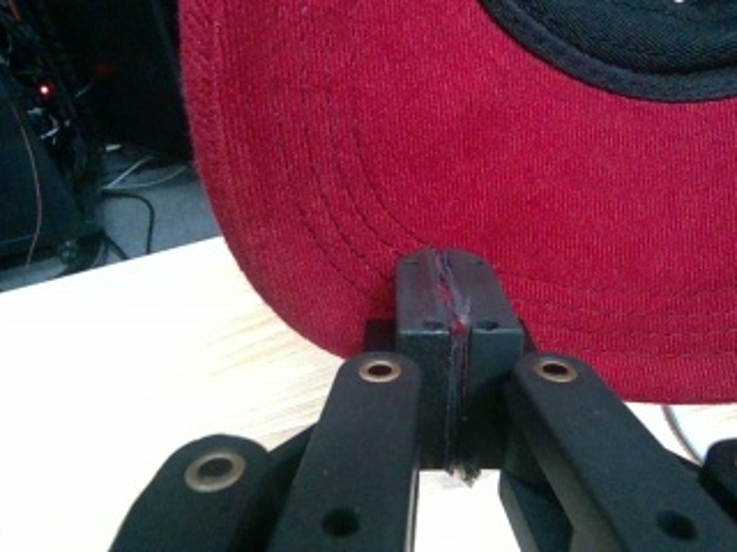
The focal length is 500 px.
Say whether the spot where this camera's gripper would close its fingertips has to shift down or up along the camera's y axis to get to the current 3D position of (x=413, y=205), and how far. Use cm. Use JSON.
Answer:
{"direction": "up", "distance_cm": 2.4}

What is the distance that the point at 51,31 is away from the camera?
4.948 feet

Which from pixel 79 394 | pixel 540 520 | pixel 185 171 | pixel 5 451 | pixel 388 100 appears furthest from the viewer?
pixel 185 171

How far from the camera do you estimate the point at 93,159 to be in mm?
1662

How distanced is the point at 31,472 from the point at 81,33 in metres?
1.579

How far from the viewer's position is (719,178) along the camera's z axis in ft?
0.386

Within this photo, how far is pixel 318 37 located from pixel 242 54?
0.75 inches

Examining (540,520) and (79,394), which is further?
(79,394)

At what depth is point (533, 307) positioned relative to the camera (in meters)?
0.127

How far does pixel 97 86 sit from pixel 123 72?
187mm

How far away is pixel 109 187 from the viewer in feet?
5.627

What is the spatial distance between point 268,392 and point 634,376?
199mm

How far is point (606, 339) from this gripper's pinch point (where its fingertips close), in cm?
4.9

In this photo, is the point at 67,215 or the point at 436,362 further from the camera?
the point at 67,215

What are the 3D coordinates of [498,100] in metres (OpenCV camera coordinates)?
(0.031, -0.042, 0.118)

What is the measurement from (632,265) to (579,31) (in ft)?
0.195

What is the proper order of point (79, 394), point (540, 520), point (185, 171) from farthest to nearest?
point (185, 171) > point (79, 394) > point (540, 520)

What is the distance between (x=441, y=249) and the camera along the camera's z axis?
11.9 cm

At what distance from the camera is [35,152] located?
3.886ft

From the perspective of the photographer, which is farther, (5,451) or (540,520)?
(5,451)

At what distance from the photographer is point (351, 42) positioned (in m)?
0.098

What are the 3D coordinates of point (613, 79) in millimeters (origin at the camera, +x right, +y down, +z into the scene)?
(60, -48, 119)

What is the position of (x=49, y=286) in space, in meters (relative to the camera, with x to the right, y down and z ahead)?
(-0.227, 0.007, 0.365)

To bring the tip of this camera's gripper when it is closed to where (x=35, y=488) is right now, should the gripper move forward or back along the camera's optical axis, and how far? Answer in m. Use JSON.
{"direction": "forward", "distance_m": 0.132}

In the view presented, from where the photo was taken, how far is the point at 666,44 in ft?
0.368

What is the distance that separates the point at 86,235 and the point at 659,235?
5.047 ft

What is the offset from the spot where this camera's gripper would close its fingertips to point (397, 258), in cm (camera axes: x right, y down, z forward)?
(-0.8, -1.2, 0.3)
